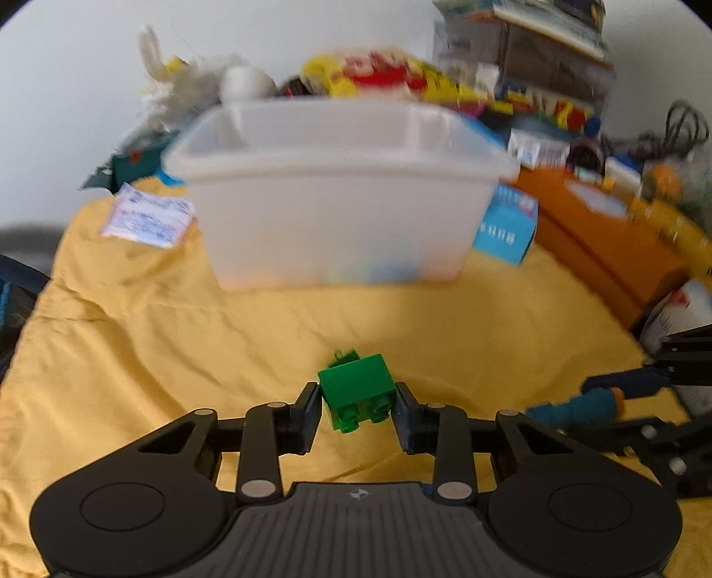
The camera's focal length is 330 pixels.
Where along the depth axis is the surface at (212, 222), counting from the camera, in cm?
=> Close to 23.5 cm.
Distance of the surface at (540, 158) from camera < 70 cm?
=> yep
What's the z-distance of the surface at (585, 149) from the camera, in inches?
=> 15.6 in or so.
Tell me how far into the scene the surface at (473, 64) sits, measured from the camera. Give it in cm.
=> The camera is 41.4 cm from the surface at (473, 64).
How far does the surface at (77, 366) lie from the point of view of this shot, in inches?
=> Its depth is about 7.7 in.
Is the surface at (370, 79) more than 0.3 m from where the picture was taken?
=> yep
